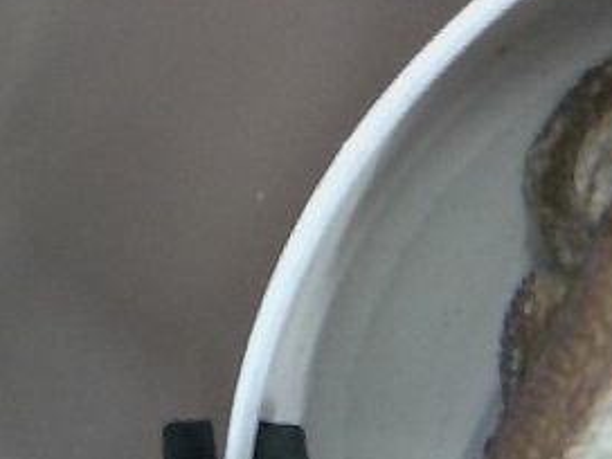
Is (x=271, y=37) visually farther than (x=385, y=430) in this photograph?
No

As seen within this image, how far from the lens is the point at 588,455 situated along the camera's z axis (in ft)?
0.484

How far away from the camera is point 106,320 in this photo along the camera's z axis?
0.162 meters

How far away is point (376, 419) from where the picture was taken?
0.568ft

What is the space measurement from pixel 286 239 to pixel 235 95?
0.025 metres

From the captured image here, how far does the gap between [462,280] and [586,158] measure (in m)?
0.027

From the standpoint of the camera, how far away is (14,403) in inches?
6.49

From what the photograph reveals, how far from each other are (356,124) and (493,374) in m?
0.047

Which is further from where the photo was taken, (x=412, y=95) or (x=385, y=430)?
(x=385, y=430)

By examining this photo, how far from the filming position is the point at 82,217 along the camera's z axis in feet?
0.506

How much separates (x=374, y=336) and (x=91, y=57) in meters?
0.062

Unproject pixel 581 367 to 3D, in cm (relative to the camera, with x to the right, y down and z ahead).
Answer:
(3.6, 1.8, 14.7)

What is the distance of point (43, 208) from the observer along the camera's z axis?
152 millimetres

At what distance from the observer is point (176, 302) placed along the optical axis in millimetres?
164

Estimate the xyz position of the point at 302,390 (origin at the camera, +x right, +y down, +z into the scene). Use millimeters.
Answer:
(-1, 25, 166)

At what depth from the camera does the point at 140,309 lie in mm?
163

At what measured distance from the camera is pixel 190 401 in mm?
172

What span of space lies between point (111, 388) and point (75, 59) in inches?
2.16

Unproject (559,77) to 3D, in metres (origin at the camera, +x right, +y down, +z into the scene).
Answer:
(0.036, -0.022, 0.154)

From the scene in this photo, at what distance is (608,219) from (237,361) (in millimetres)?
61
